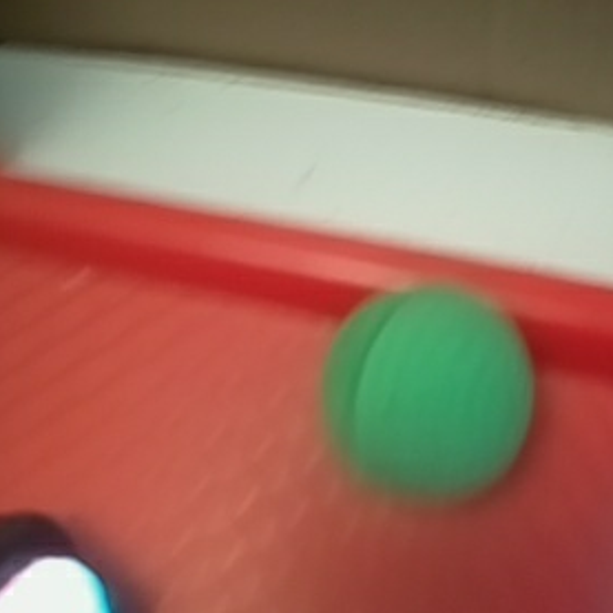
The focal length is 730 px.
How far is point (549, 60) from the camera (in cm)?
16.5
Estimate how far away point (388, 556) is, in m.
0.15
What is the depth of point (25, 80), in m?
0.19
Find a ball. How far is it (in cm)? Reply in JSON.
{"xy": [428, 381], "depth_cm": 12.6}
